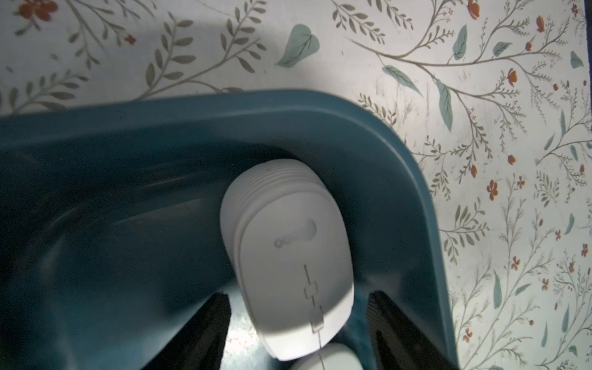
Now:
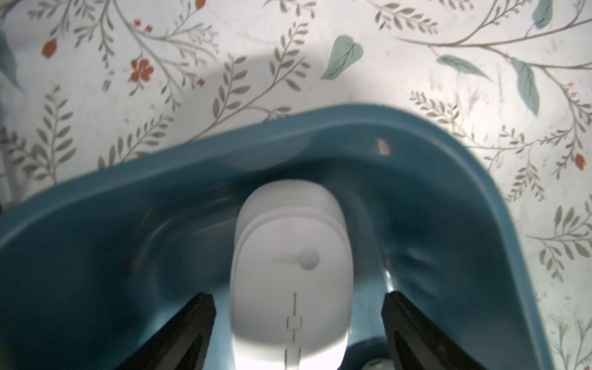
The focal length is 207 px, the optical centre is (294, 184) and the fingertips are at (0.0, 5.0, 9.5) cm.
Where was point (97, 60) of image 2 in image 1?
out of view
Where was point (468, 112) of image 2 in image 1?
[403, 120]
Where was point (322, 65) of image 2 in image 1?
[278, 50]
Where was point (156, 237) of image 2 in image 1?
[57, 227]
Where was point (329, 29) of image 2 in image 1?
[288, 14]
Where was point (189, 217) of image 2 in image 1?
[108, 201]
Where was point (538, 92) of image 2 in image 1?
[452, 111]
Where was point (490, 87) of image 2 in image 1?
[421, 101]
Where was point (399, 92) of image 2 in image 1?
[350, 92]
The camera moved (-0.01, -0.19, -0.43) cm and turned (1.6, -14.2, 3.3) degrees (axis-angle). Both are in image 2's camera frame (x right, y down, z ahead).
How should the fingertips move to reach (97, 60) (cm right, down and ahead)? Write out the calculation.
Match in image 1: out of view, so can't triangulate
Depth by eye ≈ 11.4 cm
Right of the camera ≈ -10.9 cm
Down from the camera ≈ -6.4 cm
Offset = (right, down, depth) - fingertips = (-10.9, -6.4, 11.4) - (0.0, 5.0, 9.5) = (-10.9, -11.4, 1.9) cm
Would the fingertips close on that exact spot? no
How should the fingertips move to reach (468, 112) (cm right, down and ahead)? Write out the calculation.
Match in image 1: (403, 120)
Lens distortion: small
With the camera's turn undone = (403, 120) rotated by (-1.6, 14.2, -3.3) degrees = (474, 106)
Parallax in x = 474 - 468 = 6 px, too small to triangulate
Depth by eye ≈ 13.3 cm
Right of the camera ≈ 11.2 cm
Down from the camera ≈ -4.3 cm
Offset = (right, down, depth) - fingertips = (11.2, -4.3, 13.3) - (0.0, 5.0, 9.5) = (11.2, -9.3, 3.8) cm
Would the fingertips close on that exact spot? no
